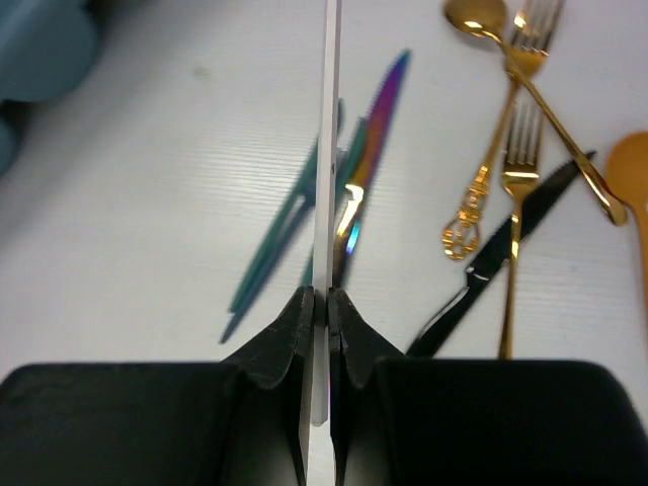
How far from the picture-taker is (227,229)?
1.065 feet

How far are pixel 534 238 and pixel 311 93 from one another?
199 millimetres

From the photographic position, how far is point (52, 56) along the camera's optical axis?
0.33m

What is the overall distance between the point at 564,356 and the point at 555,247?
0.235 ft

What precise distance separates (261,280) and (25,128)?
294 mm

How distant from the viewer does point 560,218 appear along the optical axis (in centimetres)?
26.7

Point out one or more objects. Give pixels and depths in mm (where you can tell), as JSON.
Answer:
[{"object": "slim white utensil", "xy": [326, 152]}, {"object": "black knife", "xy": [506, 248], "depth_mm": 272}, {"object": "iridescent knife", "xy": [370, 152], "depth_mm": 302}]

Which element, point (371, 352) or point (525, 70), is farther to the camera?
point (525, 70)

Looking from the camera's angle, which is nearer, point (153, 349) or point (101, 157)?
point (153, 349)

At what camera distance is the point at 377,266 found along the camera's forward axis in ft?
0.96

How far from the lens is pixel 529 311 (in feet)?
0.87

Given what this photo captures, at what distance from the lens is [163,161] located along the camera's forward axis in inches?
13.65

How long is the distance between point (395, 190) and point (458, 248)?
0.06 meters

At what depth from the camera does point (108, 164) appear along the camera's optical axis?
36.0 cm

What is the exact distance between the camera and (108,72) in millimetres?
372

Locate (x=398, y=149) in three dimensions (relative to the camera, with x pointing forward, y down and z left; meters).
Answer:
(0.298, -0.069, -0.058)

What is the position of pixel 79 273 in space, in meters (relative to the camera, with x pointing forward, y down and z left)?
(0.354, 0.029, 0.216)

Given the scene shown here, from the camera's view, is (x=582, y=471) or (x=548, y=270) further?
(x=548, y=270)
